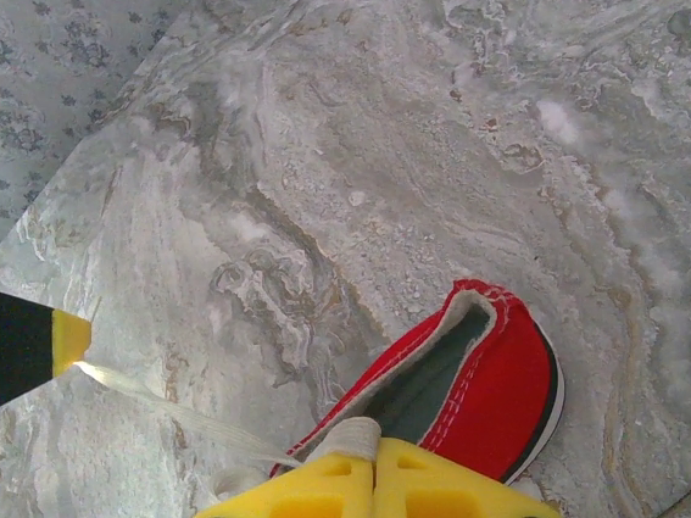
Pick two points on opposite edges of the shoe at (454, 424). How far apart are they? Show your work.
Physical size ≈ 6.4 cm
Edge pixels: (381, 354), (513, 481)
Apparent size = sqrt((513 - 381)^2 + (481 - 354)^2) = 183 px
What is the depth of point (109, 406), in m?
0.312
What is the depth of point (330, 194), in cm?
29.1
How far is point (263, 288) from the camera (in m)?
0.288
